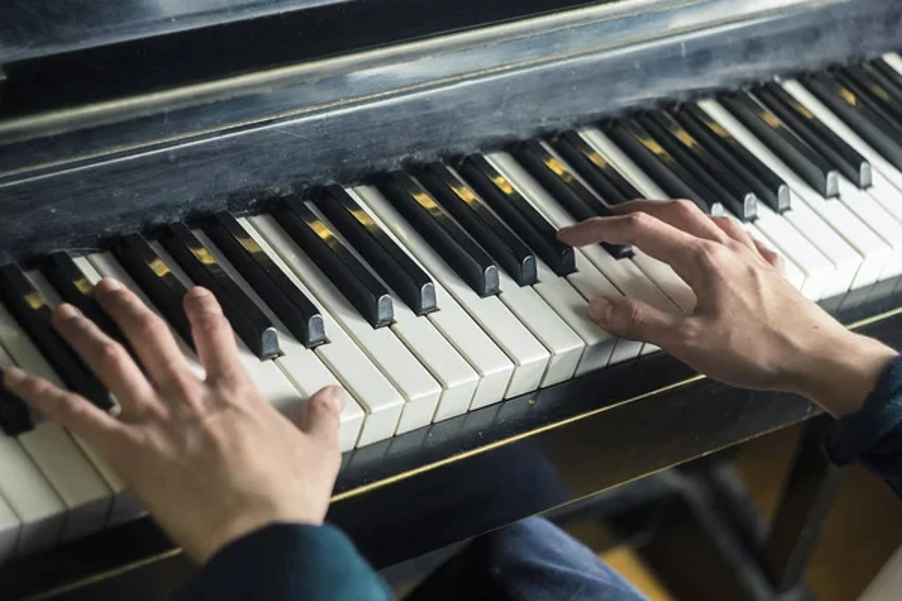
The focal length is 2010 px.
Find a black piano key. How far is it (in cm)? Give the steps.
Location: (223, 290)
Edge pixels: (167, 226), (277, 355)
Apparent size = √((277 − 167)² + (355 − 226)²) = 170 px
True size ≈ 9.0 cm
Distance = focal length × true size ÷ apparent size = 2010 × 9.0 ÷ 170 = 106.4 cm
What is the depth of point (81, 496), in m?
0.96
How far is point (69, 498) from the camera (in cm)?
95.9
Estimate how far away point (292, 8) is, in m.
1.09
